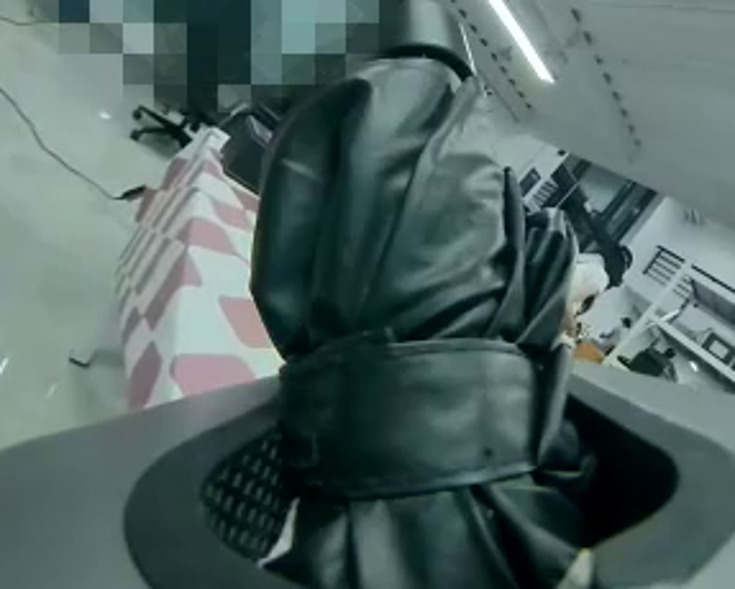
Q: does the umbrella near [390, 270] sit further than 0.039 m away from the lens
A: Yes.
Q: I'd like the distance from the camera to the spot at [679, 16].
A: 1.47 m.
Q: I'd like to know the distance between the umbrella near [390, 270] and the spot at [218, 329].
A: 0.31 m.
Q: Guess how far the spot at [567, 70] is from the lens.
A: 2.83 m.
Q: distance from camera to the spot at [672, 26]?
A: 1.59 m.
